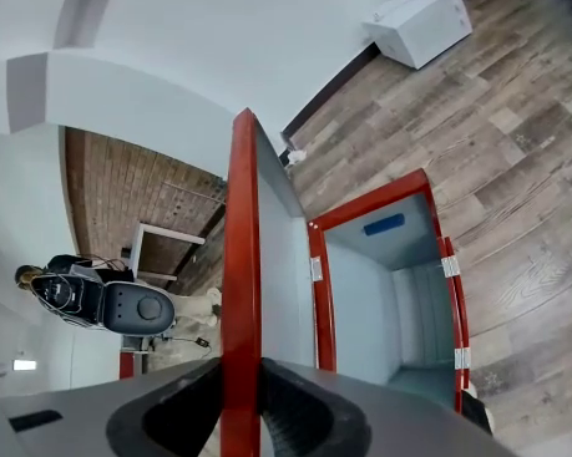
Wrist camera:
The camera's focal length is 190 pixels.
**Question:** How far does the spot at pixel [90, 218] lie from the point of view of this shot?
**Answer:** Roughly 1.254 m.

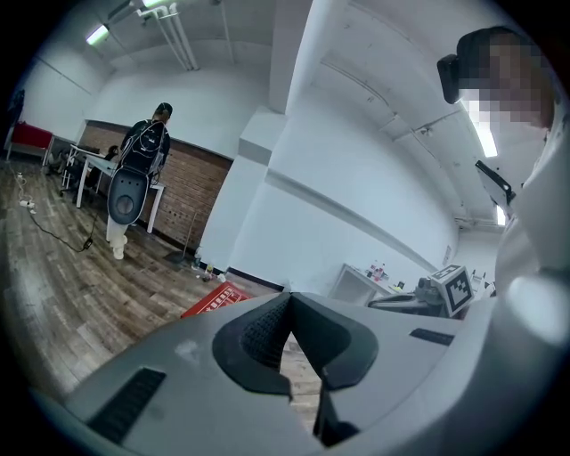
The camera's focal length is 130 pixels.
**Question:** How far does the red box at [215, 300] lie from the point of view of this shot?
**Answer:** Roughly 0.497 m.

